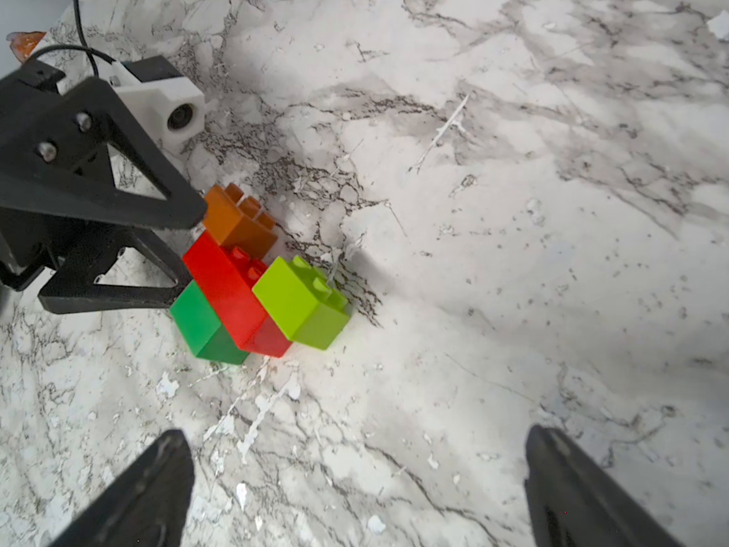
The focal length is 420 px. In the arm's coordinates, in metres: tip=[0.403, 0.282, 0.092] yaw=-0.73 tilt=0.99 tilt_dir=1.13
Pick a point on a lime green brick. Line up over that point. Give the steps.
Lime green brick: pixel (305, 306)
Spot straight below the gripper: (436, 453)
Offset right in the picture ~ -0.041 m
Offset up in the picture ~ 0.049 m
Picture right, in the arm's axes = (cos(yaw), sin(yaw)) = (cos(-0.73), sin(-0.73)) = (0.745, -0.667)
Picture up, in the arm's axes = (-sin(yaw), cos(yaw)) = (0.667, 0.745)
Move = offset right * picture right + offset up * picture up = -0.041 * (0.745, -0.667) + 0.049 * (0.667, 0.745) = (0.002, 0.064) m
New position = tip + move = (0.403, 0.282) + (0.002, 0.064) = (0.405, 0.346) m
Length of the move = sqrt(0.002**2 + 0.064**2) = 0.064 m
Lined up before moving (within 0.02 m)? 0.064 >= 0.02, so no
